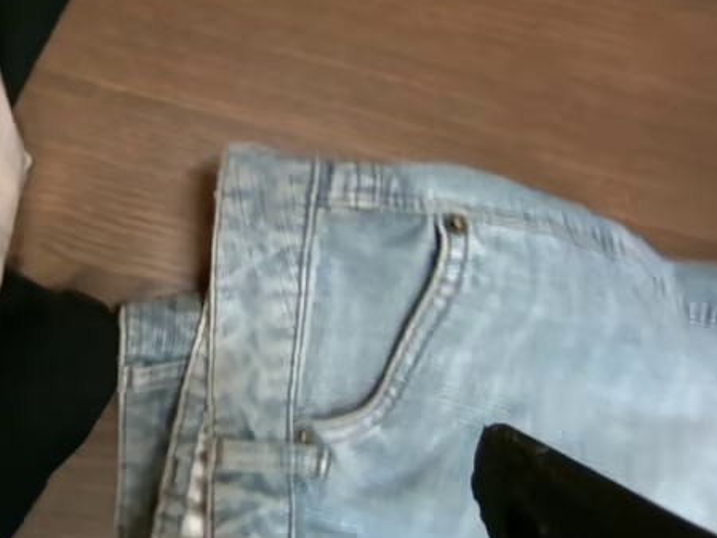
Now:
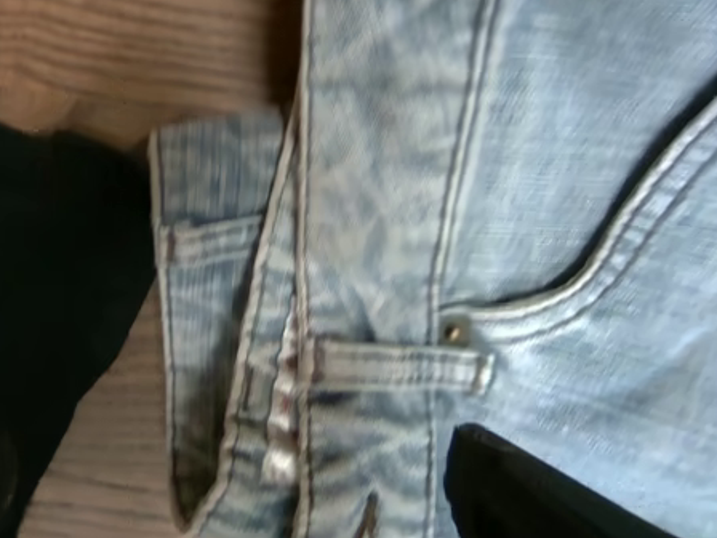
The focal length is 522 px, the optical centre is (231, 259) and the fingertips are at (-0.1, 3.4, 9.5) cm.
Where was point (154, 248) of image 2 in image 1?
[118, 377]
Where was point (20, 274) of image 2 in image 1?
[30, 380]
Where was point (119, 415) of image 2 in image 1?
[79, 490]
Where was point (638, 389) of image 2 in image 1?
[410, 474]
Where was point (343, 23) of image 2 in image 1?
[232, 259]
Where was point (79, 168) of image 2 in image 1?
[77, 314]
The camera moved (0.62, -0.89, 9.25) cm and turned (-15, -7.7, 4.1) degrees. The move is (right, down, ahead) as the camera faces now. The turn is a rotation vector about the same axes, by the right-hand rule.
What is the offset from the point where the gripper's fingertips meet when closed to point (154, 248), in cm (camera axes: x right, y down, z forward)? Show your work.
In image 1: (118, 377)
Lens distortion: small
Without the rotation = (118, 377) rotated by (15, 7.7, -4.1) degrees = (196, 242)
Shift in x = 196 − 154 = 42 px
Pixels from centre = 196 − 231 = -35 px
Depth = (focal length × move right − pixels from centre × move ahead) ÷ shift = (522 × 0.62 − (-35) × 9.25) ÷ 42 = (323.64 − (-323.75)) ÷ 42 = 647.39 ÷ 42 = 15.4 cm
Right of the camera = (x − centre x) × depth ÷ focal length = (154 − 231) × 15.4 ÷ 522 = -2.3 cm
Down from the camera = (y − centre y) × depth ÷ focal length = (248 − 259) × 15.4 ÷ 522 = -0.3 cm
Offset = (right, down, depth) − fingertips = (-2.3, -0.3, 15.4) − (-0.1, 3.4, 9.5) = (-2.2, -3.7, 5.9) cm
Between the fingers? no
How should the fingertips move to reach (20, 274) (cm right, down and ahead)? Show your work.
In image 1: (30, 380)
Lens distortion: small
Without the rotation = (30, 380) rotated by (15, 7.7, -4.1) degrees = (115, 250)
Shift in x = 115 − 20 = 95 px
Pixels from centre = 115 − 231 = -116 px
Depth = (focal length × move right − pixels from centre × move ahead) ÷ shift = (522 × 0.62 − (-116) × 9.25) ÷ 95 = (323.64 − (-1073)) ÷ 95 = 1396.64 ÷ 95 = 14.7 cm
Right of the camera = (x − centre x) × depth ÷ focal length = (20 − 231) × 14.7 ÷ 522 = -5.9 cm
Down from the camera = (y − centre y) × depth ÷ focal length = (274 − 259) × 14.7 ÷ 522 = 0.4 cm
Offset = (right, down, depth) − fingertips = (-5.9, 0.4, 14.7) − (-0.1, 3.4, 9.5) = (-5.8, -3.0, 5.2) cm
Between the fingers? no
